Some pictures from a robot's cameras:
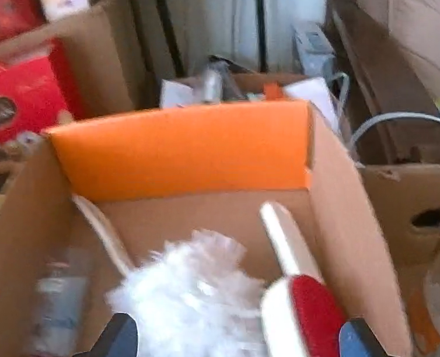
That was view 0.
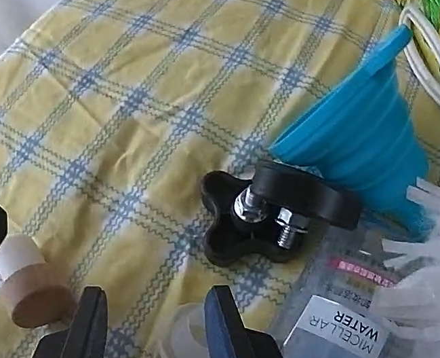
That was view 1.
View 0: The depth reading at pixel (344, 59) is 753mm.
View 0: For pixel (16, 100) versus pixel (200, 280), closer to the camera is pixel (200, 280).
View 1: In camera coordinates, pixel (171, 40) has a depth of 208mm.
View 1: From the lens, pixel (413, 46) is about 205mm away.
